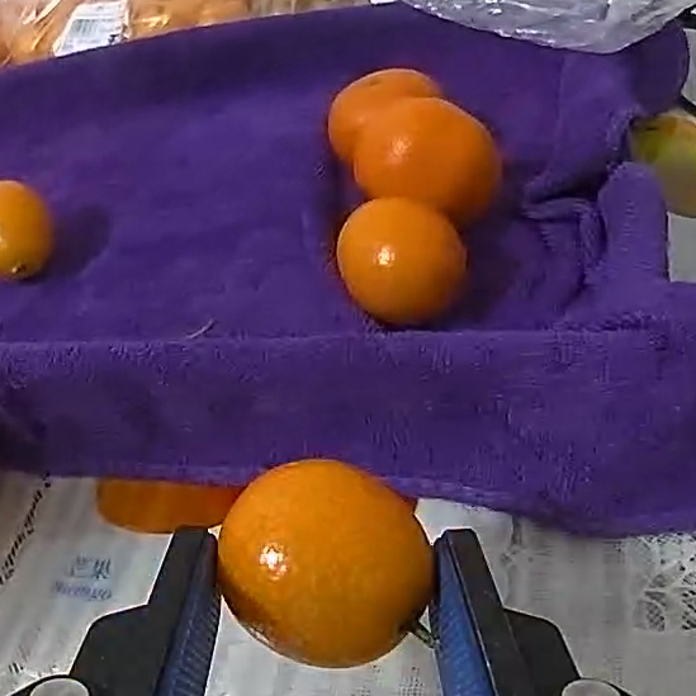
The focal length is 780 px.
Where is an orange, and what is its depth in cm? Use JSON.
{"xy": [326, 567], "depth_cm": 10.2}
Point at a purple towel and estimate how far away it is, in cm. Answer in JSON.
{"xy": [552, 396], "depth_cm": 14.5}
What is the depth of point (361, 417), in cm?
16.2
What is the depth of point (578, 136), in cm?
21.2
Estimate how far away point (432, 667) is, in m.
0.142
